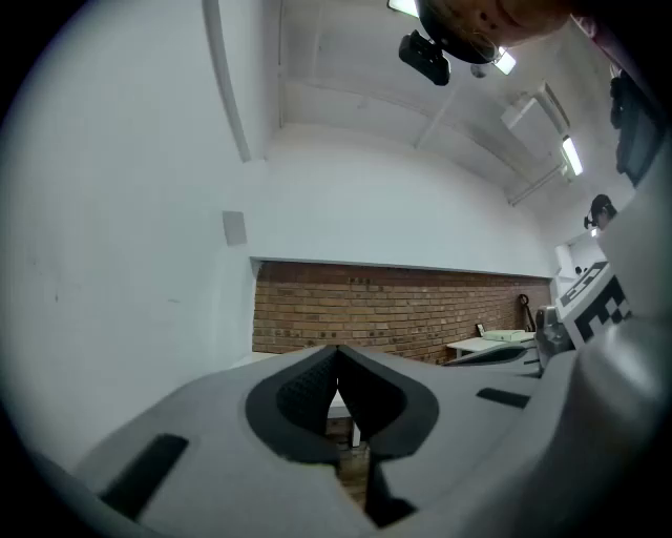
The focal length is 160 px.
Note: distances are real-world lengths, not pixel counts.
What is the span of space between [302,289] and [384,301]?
0.65 m

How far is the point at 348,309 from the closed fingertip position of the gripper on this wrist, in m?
1.09

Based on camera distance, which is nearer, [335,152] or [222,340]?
[222,340]

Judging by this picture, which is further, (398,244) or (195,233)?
(398,244)

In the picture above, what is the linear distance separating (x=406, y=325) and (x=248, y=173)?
5.820 feet

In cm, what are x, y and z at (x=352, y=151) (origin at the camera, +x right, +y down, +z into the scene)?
(17.5, -122.0, 143.1)

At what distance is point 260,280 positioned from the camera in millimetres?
1124

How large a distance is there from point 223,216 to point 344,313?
1.07 metres

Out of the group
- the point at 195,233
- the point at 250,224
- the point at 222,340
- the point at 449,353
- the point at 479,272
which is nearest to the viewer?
the point at 195,233

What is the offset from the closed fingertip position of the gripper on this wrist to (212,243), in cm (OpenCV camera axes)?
(-72.4, -20.0, 67.2)

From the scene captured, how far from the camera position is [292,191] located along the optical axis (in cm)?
118.4

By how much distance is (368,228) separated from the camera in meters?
1.19

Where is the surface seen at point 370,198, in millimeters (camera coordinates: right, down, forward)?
(298, -607, 1281)

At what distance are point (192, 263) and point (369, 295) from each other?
1.16 metres

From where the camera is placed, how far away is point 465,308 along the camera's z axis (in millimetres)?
1319

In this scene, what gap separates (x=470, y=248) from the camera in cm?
134.1

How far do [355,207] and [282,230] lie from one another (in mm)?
600

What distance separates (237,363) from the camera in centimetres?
73.4

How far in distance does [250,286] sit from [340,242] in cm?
71.5

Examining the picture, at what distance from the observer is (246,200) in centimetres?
103.5

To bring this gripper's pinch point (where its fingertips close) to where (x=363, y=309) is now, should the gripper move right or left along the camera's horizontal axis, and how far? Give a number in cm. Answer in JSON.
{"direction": "right", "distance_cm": 20.9}

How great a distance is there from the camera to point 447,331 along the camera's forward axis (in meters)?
1.23

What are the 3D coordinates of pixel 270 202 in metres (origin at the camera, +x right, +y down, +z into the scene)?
(-0.508, -0.516, 1.131)

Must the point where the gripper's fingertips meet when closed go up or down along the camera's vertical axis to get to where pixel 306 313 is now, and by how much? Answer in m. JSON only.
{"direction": "down", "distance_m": 0.275}

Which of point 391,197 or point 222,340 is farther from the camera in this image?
point 391,197

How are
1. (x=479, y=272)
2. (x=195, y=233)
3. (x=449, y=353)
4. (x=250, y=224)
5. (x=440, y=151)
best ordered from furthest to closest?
(x=440, y=151)
(x=479, y=272)
(x=449, y=353)
(x=250, y=224)
(x=195, y=233)

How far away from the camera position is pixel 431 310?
125.8 cm
